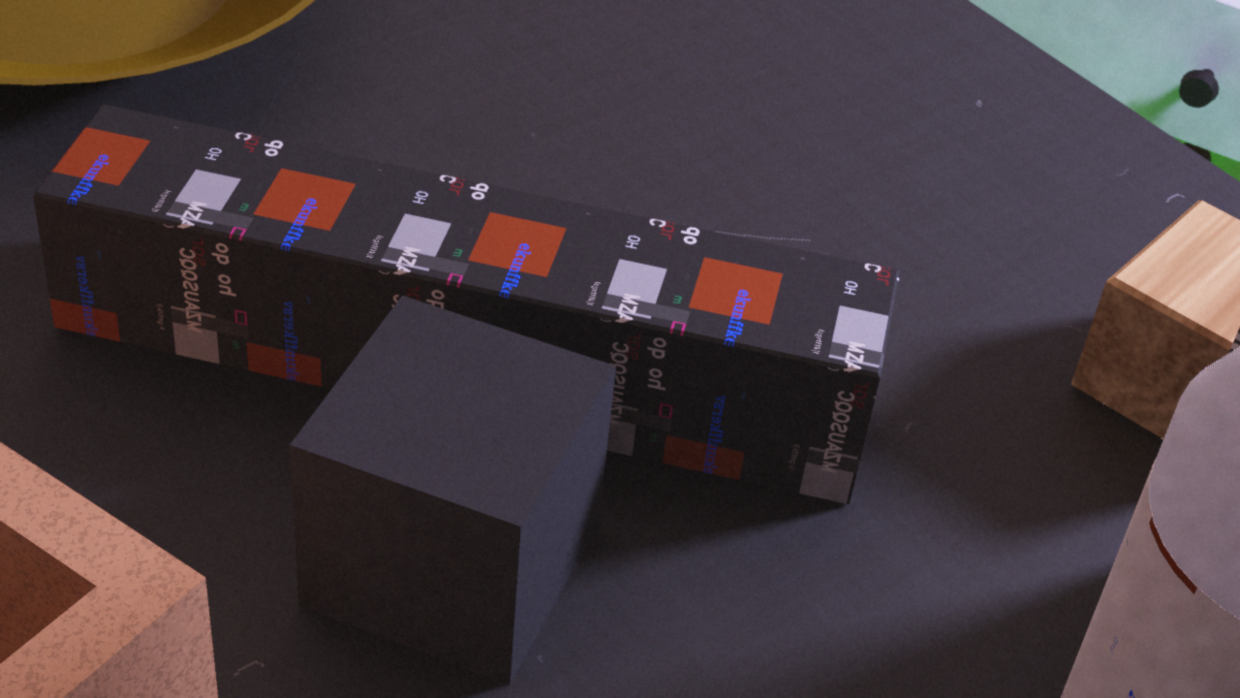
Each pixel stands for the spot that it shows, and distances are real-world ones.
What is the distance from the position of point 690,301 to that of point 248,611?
0.122 metres

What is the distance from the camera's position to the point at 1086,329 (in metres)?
0.509

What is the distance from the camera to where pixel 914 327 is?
19.83 inches

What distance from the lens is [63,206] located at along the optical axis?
0.447m

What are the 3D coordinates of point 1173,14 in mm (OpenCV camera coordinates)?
(394, -238, 1337)

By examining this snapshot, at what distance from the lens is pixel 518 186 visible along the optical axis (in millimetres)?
534

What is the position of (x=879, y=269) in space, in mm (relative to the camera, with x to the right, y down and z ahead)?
(62, -19, 451)

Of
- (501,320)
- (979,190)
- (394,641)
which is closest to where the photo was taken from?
(394,641)

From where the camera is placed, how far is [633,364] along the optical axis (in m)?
0.439

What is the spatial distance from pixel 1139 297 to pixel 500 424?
170 millimetres

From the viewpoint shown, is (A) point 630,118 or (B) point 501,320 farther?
(A) point 630,118

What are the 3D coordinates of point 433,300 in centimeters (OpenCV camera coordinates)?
(-4.4, -1.1, 44.0)

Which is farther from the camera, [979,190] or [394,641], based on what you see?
[979,190]

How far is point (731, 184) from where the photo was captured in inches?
21.38

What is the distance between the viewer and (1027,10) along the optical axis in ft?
4.579

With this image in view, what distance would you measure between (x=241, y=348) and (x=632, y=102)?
161 mm

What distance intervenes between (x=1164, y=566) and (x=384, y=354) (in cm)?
17.0

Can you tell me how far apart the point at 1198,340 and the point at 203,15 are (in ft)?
1.020

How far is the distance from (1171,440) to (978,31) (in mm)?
317

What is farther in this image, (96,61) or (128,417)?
(96,61)

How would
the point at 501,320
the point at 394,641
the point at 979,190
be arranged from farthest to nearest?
1. the point at 979,190
2. the point at 501,320
3. the point at 394,641

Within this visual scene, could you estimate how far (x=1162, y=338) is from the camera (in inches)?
18.21

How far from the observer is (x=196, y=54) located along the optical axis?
1.731 feet
